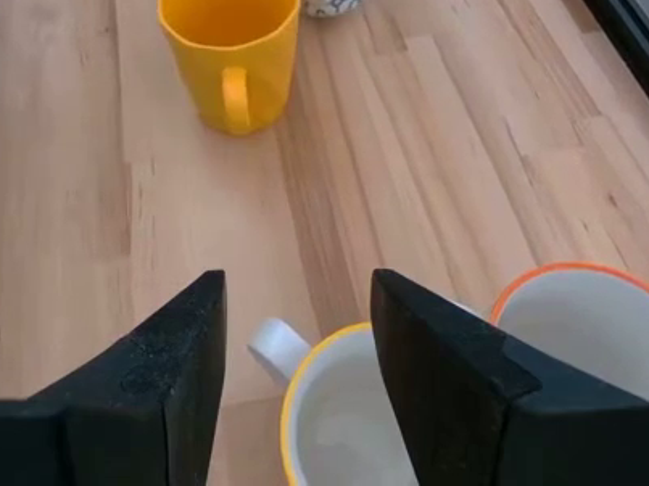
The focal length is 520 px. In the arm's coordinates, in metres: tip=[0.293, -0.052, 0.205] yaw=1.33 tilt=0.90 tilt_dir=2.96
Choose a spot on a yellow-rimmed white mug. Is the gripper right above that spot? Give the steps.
Yellow-rimmed white mug: at (343, 448)
Where the gripper would land: (307, 389)
Error right in the picture ≈ 0.018 m
Error up in the picture ≈ -0.015 m
Picture right, in the arm's axes = (cos(yaw), sin(yaw)) = (cos(1.33), sin(1.33)) = (0.238, 0.971)
Picture up, in the arm's axes = (-sin(yaw), cos(yaw)) = (-0.971, 0.238)
Move = error right · picture right + error up · picture up = 0.018 · (0.238, 0.971) + (-0.015) · (-0.971, 0.238) = (0.019, 0.014) m
Target = tip + move = (0.293, -0.052) + (0.019, 0.014) = (0.312, -0.038) m
Length of the move = √(0.019² + 0.014²) = 0.024 m
Lined up (within 0.02 m)? 0.024 ≥ 0.02, so no
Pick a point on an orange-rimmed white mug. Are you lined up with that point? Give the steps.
Orange-rimmed white mug: at (575, 308)
Where the gripper would land: (307, 389)
Error right in the picture ≈ 0.119 m
Error up in the picture ≈ 0.035 m
Picture right, in the arm's axes = (cos(yaw), sin(yaw)) = (cos(1.33), sin(1.33)) = (0.238, 0.971)
Picture up, in the arm's axes = (-sin(yaw), cos(yaw)) = (-0.971, 0.238)
Move = error right · picture right + error up · picture up = 0.119 · (0.238, 0.971) + 0.035 · (-0.971, 0.238) = (-0.006, 0.124) m
Target = tip + move = (0.293, -0.052) + (-0.006, 0.124) = (0.287, 0.072) m
Length of the move = √((-0.006)² + 0.124²) = 0.124 m
Lined up (within 0.02 m)? 0.124 ≥ 0.02, so no
